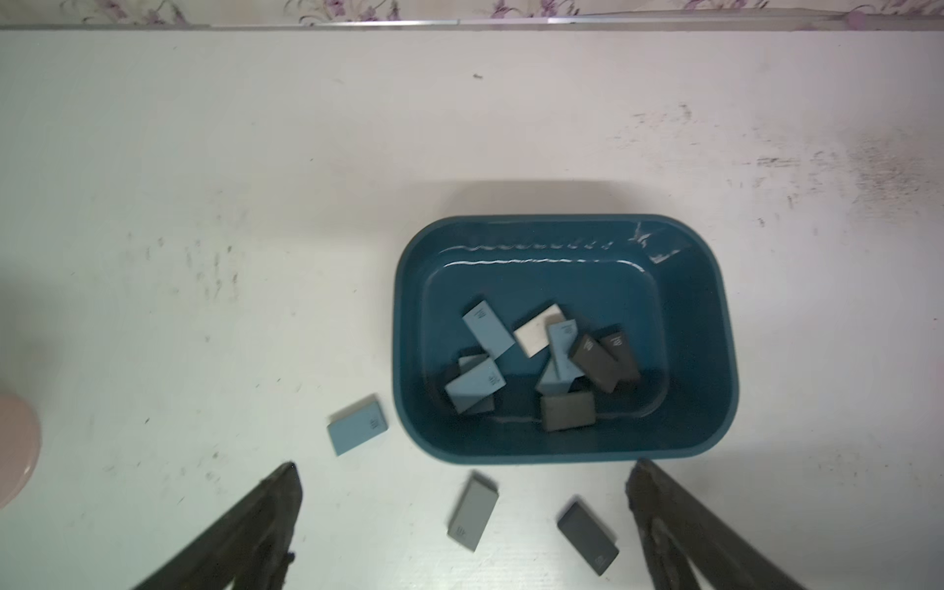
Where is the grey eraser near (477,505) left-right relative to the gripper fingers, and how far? right by 0.8 cm
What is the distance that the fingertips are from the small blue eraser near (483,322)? 19.6 cm
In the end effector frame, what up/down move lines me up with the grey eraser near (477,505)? down by 17.7 cm
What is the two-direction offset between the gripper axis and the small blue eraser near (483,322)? right by 1.4 cm; down by 6.6 cm
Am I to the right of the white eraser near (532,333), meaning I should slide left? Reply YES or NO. NO
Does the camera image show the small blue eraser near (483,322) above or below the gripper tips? above
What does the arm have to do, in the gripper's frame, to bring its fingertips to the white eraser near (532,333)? right by 5.7 cm; down by 7.3 cm; forward by 18.0 cm
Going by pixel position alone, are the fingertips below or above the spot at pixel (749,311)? below
